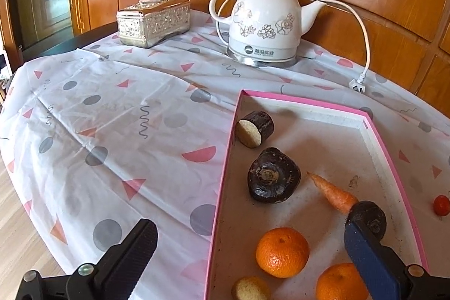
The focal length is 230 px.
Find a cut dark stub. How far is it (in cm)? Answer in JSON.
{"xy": [255, 130], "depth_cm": 23.9}
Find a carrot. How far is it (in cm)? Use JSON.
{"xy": [334, 192], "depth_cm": 20.5}
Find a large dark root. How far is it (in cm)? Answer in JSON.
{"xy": [273, 176], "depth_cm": 20.3}
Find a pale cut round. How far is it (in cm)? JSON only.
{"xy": [251, 292], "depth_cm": 13.1}
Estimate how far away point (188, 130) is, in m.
0.27
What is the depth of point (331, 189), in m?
0.21
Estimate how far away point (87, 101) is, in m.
0.29
